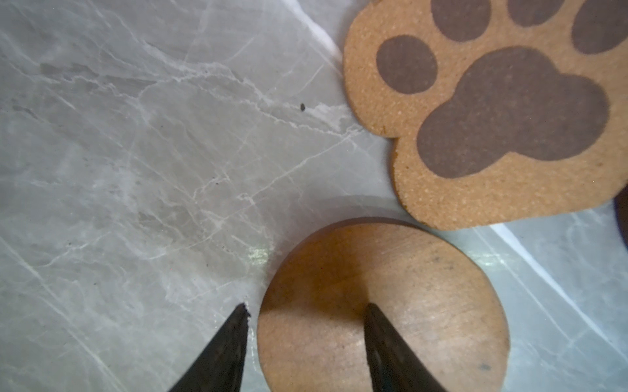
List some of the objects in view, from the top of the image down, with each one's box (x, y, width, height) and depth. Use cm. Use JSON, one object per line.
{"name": "cork paw coaster", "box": [343, 0, 285, 230], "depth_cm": 8.7}
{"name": "dark brown object", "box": [376, 35, 61, 59], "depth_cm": 8.8}
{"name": "dark brown object", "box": [417, 47, 192, 131], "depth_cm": 8.5}
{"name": "round wooden board", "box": [257, 222, 253, 170], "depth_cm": 10.2}

